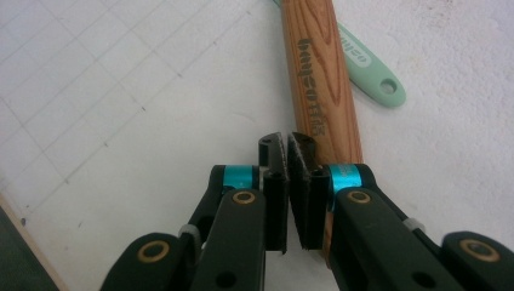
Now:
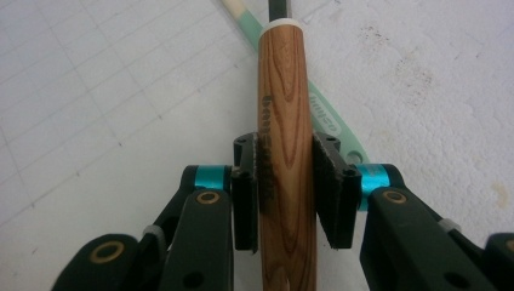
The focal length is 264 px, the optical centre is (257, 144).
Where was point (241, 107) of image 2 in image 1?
[263, 53]
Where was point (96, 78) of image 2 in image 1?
[102, 45]
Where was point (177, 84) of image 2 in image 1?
[190, 39]
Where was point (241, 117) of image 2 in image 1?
[265, 63]
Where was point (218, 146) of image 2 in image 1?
[246, 95]
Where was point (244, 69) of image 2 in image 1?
[258, 15]
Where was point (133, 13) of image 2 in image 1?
out of view
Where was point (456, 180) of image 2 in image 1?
[489, 94]
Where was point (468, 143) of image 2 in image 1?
[497, 57]
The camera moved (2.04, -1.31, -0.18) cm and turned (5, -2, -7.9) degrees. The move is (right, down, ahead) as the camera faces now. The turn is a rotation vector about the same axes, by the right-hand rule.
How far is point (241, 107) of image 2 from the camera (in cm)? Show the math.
Same point in image 1: (263, 53)
Lens distortion: small
With the camera's turn undone = (263, 53) rotated by (-5, 2, 7.9) degrees = (283, 80)
Parallax in x = 283 - 241 = 42 px
Pixels from centre = 283 - 257 = 26 px
Depth = (focal length * move right - pixels from centre * move ahead) / parallax = (264 * 2.04 - 26 * (-0.18)) / 42 = (538.56 - (-4.68)) / 42 = 543.24 / 42 = 12.9 cm
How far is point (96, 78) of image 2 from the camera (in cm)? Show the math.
Same point in image 1: (102, 45)
Lens distortion: small
With the camera's turn undone = (102, 45) rotated by (-5, 2, 7.9) degrees = (131, 53)
Parallax in x = 131 - 96 = 35 px
Pixels from centre = 131 - 257 = -126 px
Depth = (focal length * move right - pixels from centre * move ahead) / parallax = (264 * 2.04 - (-126) * (-0.18)) / 35 = (538.56 - 22.68) / 35 = 515.88 / 35 = 14.7 cm
